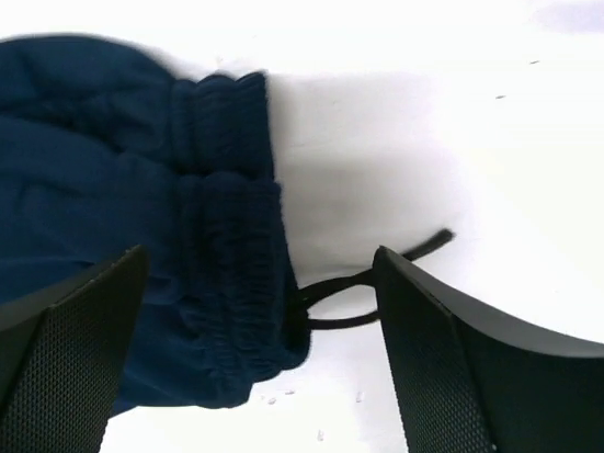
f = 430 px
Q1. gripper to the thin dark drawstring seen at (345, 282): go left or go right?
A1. right

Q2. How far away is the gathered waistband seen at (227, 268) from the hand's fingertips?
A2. 2.2 inches

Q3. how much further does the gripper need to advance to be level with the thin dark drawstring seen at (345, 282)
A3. 2.0 inches

